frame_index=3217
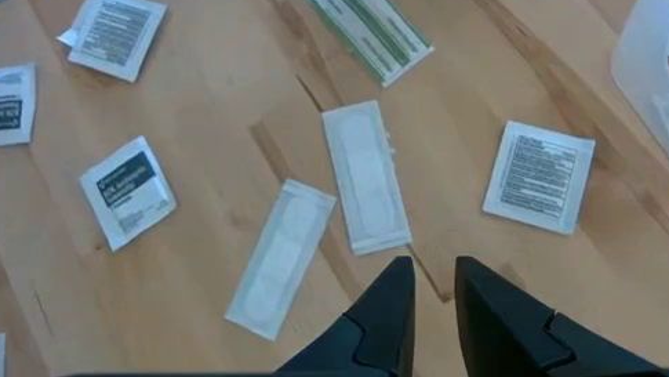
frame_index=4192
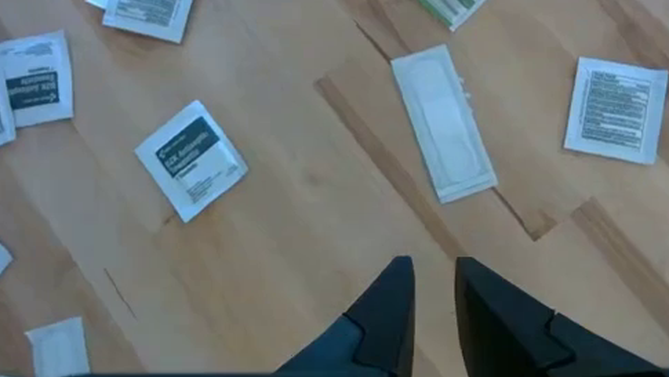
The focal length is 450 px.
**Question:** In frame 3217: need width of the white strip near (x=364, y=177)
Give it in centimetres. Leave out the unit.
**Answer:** 3.5

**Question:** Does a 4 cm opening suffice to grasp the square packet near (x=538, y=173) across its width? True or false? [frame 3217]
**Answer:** false

